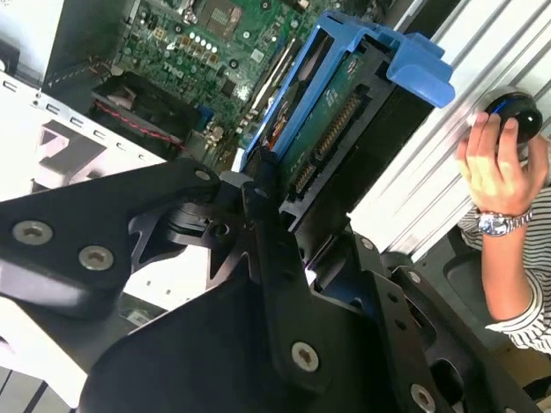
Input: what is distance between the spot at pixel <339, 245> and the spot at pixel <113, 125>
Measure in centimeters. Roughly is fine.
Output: 27 cm
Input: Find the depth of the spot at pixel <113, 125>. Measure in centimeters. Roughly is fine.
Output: 32 cm
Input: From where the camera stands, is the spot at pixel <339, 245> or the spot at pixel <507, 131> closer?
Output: the spot at pixel <339, 245>
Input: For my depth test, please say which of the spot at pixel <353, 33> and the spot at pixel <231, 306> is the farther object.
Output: the spot at pixel <353, 33>
